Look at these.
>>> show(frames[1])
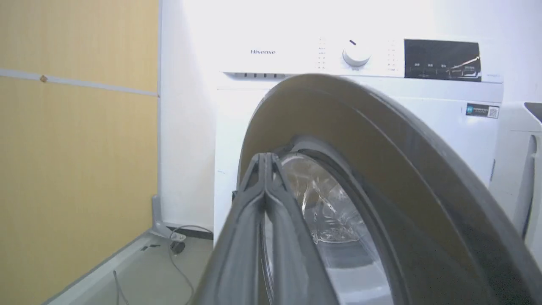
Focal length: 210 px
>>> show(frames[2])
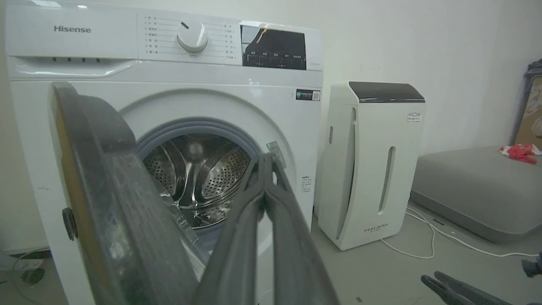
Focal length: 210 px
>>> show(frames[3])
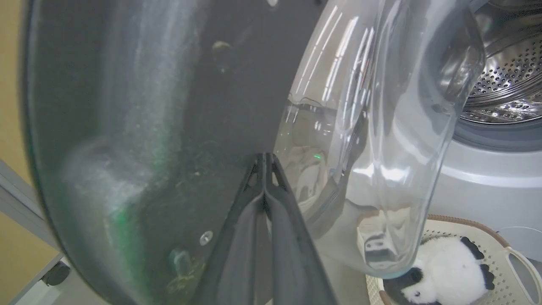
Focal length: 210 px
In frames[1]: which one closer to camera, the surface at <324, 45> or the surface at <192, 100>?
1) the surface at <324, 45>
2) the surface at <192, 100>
1)
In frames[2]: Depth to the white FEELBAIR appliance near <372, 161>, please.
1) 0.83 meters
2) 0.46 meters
1)
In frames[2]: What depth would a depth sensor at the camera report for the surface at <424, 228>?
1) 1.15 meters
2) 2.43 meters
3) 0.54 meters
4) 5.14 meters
1)
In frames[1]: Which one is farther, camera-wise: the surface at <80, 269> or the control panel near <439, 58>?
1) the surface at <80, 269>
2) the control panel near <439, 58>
1)
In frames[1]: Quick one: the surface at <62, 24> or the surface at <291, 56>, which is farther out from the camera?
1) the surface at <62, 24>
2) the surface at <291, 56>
1)
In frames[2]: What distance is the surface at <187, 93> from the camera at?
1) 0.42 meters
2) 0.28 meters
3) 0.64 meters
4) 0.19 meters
1)
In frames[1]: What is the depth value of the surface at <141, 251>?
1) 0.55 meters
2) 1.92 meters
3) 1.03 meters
3)
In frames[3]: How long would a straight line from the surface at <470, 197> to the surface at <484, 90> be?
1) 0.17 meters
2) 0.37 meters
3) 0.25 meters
3)
